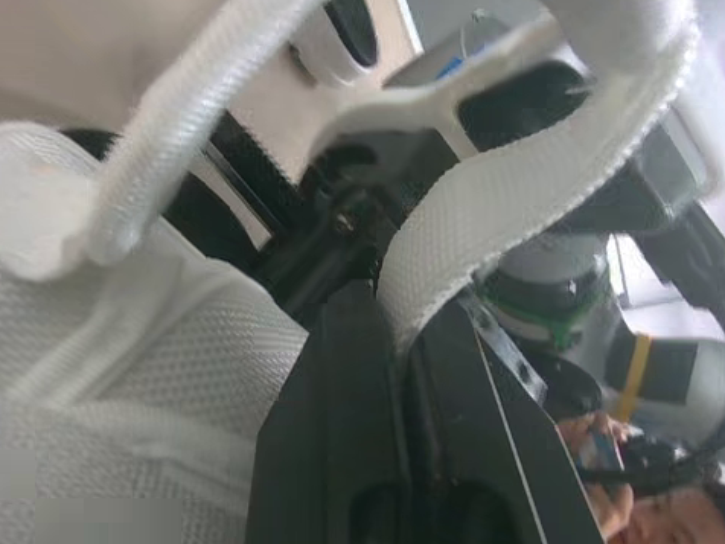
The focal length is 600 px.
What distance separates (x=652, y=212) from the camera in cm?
11.9

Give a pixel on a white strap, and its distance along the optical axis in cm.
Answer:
[511, 203], 7.2 cm

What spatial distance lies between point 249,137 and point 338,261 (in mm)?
49

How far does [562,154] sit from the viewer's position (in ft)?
0.234

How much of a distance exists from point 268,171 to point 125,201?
10.0cm

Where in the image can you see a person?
(663, 521)

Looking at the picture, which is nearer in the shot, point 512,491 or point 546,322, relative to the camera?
point 512,491

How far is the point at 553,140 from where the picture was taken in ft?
0.238

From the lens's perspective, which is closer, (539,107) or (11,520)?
(11,520)

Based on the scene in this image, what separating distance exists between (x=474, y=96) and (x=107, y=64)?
112mm

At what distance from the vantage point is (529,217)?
7.2 centimetres

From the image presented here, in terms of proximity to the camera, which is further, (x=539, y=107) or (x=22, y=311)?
(x=539, y=107)

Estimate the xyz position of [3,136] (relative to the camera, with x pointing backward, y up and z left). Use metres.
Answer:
(-0.087, 0.020, 0.053)

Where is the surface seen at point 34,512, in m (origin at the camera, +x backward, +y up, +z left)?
(-0.063, -0.026, 0.035)

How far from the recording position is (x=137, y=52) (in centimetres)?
19.6

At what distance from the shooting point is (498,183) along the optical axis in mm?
74

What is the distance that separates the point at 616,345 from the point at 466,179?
11.90 inches

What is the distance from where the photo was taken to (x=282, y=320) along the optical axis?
10.6 cm

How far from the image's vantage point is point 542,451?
0.063 m
